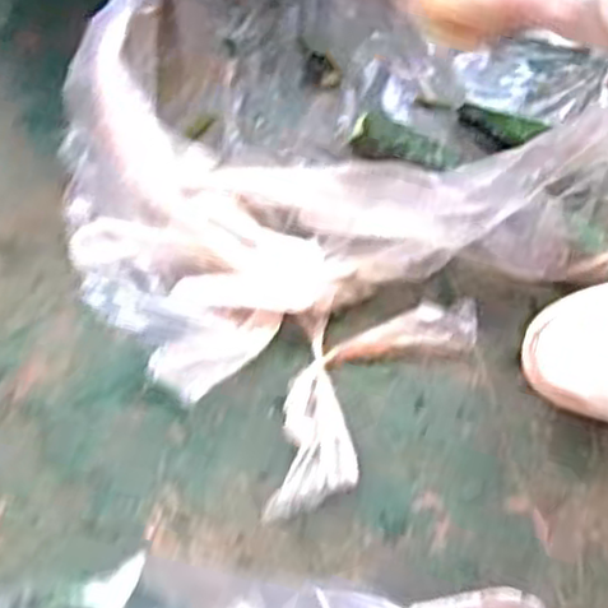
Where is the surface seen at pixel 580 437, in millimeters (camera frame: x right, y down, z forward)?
(188, 91, 612)

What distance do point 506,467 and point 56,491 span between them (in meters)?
0.308

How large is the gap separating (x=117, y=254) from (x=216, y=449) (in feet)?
0.500

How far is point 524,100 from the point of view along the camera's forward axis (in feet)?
2.156

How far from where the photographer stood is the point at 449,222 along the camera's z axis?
57.8 cm

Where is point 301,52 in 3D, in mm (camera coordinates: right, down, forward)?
(-2, -195, 694)

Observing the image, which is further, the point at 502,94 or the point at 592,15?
the point at 502,94

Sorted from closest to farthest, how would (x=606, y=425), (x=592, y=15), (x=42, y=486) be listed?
(x=592, y=15) < (x=606, y=425) < (x=42, y=486)

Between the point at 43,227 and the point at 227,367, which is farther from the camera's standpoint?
the point at 43,227

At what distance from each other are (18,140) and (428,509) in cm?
40.7

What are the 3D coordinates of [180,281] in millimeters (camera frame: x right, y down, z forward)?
(-83, -17, 644)

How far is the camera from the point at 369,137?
0.647 metres

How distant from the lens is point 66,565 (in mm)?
658

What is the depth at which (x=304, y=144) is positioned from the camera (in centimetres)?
68.1

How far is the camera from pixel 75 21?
0.732m

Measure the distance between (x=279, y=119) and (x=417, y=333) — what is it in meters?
0.198

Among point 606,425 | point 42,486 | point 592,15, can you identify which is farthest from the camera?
point 42,486

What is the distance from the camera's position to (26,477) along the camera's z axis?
0.673 meters

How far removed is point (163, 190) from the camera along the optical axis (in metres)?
0.626

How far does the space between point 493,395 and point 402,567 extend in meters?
0.127

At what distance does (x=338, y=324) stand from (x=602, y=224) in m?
0.200

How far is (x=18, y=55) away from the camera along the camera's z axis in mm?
730
